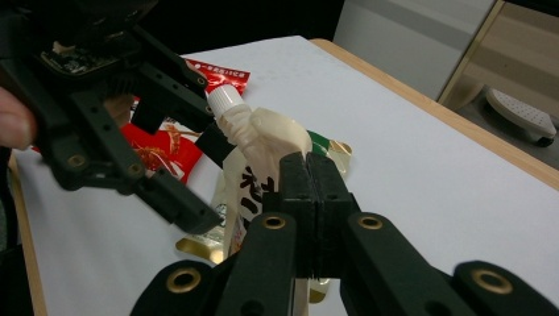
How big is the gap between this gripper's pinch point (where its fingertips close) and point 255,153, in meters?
0.024

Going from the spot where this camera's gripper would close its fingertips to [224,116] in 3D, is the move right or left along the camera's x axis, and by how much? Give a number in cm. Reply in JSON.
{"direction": "left", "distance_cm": 3.2}

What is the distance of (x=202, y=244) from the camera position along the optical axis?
0.230 meters

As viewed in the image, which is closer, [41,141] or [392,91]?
[41,141]

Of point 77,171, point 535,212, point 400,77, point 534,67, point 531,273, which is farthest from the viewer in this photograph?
point 400,77

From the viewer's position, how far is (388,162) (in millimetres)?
348

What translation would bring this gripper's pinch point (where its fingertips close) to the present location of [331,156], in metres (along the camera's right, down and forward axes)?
(0.050, -0.011, 0.207)

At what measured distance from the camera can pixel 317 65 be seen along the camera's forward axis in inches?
20.30

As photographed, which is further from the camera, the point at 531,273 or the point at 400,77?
the point at 400,77

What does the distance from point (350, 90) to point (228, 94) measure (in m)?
0.373

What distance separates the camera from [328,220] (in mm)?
79

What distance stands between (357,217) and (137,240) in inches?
8.70

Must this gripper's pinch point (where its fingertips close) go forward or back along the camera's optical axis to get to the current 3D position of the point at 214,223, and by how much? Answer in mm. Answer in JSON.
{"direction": "forward", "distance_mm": 31}

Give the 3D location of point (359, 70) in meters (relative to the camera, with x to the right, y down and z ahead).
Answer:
(0.158, -0.172, 0.557)

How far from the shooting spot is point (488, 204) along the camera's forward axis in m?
0.317

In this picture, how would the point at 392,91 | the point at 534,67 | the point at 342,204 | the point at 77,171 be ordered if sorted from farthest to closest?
1. the point at 534,67
2. the point at 392,91
3. the point at 77,171
4. the point at 342,204

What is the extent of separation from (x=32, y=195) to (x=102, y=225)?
76 mm

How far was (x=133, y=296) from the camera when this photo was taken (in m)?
0.207

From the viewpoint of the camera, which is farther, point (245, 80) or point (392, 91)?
point (392, 91)

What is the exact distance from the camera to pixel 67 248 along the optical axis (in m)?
0.226

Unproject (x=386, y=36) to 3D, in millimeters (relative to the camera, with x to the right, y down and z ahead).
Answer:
(553, -624, 1447)

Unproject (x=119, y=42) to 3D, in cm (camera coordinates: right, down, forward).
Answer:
(-8.7, -6.4, 15.6)

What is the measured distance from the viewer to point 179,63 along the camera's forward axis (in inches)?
7.02

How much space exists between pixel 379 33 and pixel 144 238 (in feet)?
5.109

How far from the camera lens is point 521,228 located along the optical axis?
0.298m

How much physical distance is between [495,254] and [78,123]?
348 mm

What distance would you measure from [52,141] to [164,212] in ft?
0.184
